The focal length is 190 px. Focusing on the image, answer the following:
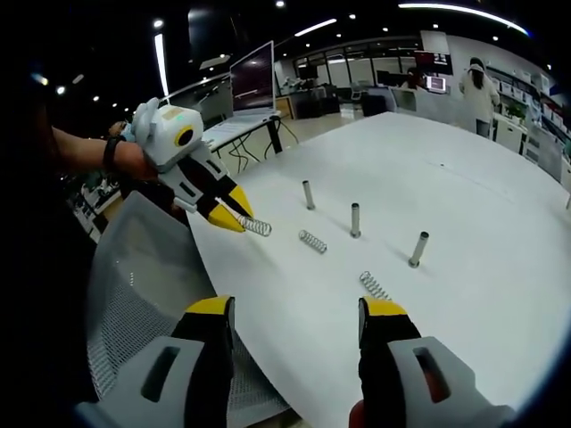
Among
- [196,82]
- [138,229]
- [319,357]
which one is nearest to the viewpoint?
[319,357]

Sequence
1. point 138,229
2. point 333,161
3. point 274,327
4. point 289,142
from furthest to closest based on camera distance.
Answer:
point 289,142 > point 333,161 > point 138,229 > point 274,327

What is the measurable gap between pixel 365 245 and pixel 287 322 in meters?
0.156

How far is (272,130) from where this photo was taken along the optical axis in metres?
0.724

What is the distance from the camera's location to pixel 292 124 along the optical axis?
169.08 inches

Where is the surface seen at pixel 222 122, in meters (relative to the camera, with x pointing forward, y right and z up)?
(0.691, -0.295, 0.405)

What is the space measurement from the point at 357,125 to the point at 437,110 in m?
0.690

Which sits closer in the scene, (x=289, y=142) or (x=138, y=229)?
(x=138, y=229)

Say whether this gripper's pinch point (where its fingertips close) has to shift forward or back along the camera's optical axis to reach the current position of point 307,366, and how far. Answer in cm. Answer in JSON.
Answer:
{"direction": "forward", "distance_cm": 3.2}

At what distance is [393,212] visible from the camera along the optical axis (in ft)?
0.993

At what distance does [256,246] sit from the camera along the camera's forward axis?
31.9 cm

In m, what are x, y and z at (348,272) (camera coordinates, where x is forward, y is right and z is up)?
(0.241, 0.076, -0.074)

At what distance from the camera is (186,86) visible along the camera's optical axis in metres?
4.044

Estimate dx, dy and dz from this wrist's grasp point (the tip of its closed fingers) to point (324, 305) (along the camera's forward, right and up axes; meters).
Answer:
(0.088, 0.036, -0.046)

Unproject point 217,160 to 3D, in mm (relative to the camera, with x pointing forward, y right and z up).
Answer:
(235, -102, 77)

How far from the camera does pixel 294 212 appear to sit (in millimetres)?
366

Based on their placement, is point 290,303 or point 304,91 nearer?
point 290,303

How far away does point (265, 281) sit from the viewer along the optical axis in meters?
0.260

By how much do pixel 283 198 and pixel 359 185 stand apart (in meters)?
0.169

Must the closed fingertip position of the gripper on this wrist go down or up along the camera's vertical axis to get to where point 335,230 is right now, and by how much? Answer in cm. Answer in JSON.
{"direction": "up", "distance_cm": 4.1}

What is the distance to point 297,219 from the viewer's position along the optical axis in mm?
348

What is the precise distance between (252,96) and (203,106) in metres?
5.658

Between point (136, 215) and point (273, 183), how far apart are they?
344mm

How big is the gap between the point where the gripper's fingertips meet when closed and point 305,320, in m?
0.100

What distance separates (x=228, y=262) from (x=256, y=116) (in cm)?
47.8

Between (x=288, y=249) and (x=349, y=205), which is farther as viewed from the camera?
(x=349, y=205)

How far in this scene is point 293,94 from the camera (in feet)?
13.974
